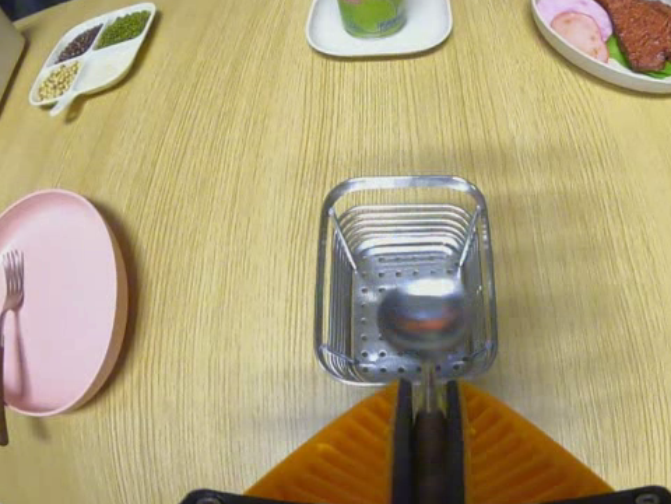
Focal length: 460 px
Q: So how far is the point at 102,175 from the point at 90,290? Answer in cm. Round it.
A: About 12 cm, straight-line.
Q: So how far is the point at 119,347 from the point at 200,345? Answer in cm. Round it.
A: About 6 cm, straight-line.
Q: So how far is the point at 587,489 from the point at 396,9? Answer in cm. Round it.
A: About 40 cm, straight-line.
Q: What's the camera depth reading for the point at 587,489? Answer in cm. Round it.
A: Approximately 8 cm.
